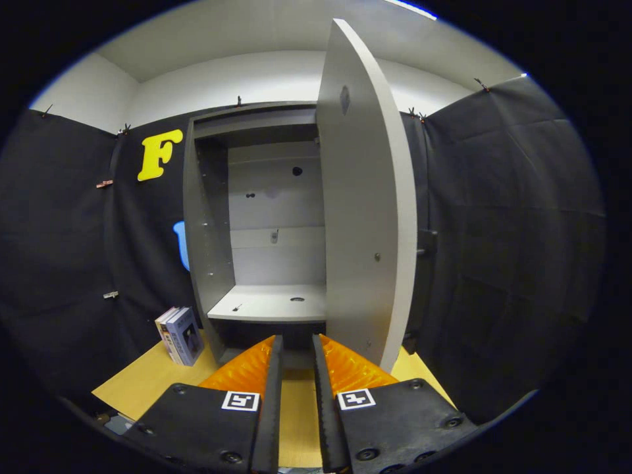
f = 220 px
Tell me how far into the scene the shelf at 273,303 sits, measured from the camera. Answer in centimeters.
About 58.2 centimeters.
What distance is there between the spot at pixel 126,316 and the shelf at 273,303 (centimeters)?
Around 97.6 centimeters, point to point.
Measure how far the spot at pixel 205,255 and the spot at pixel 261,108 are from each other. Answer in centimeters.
My estimate is 48.1 centimeters.
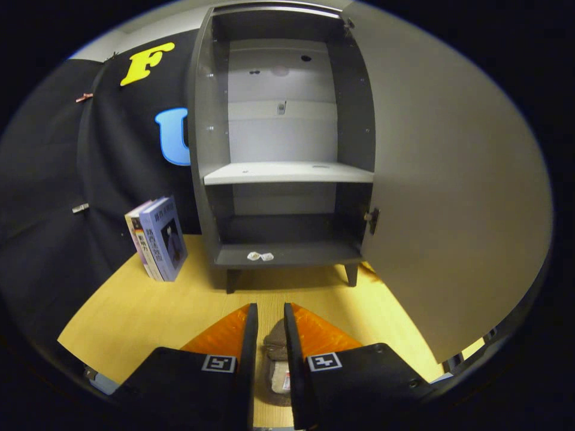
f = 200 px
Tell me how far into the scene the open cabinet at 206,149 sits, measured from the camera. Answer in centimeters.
About 33.0 centimeters.
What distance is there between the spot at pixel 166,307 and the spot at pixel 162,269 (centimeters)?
Around 13.0 centimeters, point to point.
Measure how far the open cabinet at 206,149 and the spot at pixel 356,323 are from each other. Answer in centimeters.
My estimate is 51.0 centimeters.
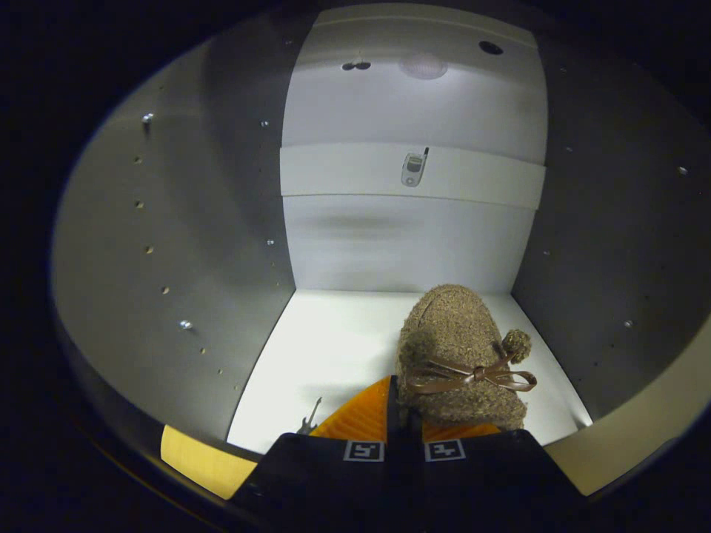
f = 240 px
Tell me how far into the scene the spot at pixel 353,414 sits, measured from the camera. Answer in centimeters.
About 9.2 centimeters.
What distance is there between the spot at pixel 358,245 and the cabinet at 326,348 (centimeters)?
Around 15.1 centimeters, point to point.
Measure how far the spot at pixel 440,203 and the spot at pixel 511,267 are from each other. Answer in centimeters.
My estimate is 15.6 centimeters.
